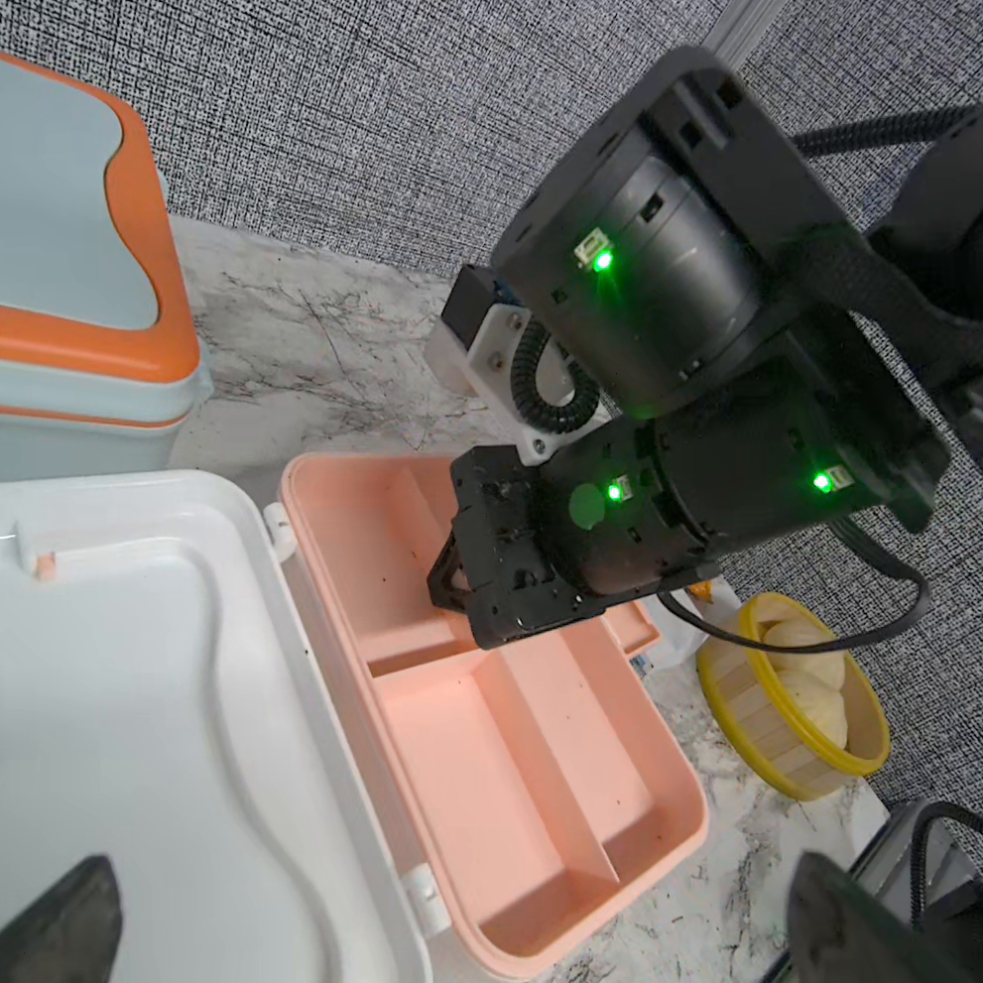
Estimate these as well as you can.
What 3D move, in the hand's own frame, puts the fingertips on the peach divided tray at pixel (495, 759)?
Using the gripper's own axes, the move from the fingertips to the peach divided tray at pixel (495, 759) is 2.7 centimetres to the right, 14.7 centimetres down and 16.3 centimetres forward.
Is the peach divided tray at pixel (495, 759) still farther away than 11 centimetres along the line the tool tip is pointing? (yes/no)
Yes.
